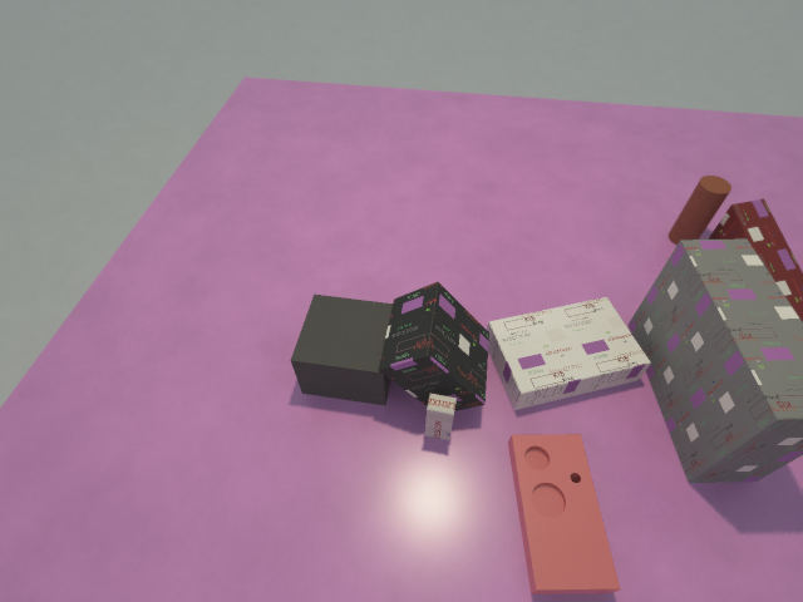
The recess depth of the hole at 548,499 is 0.2 inches.
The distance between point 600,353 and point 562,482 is 4.6 inches.
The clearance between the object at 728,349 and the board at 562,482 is 3.2 inches.
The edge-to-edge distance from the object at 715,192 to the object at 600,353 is 6.0 inches.
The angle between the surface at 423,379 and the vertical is 0 deg.
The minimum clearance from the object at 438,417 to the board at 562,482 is 1.9 inches.
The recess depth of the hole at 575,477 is 0.5 inches.
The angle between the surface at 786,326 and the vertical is 90 deg.
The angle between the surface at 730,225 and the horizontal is 90 deg.
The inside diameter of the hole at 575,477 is 0.3 inches.
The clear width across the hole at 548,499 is 1.0 inches.
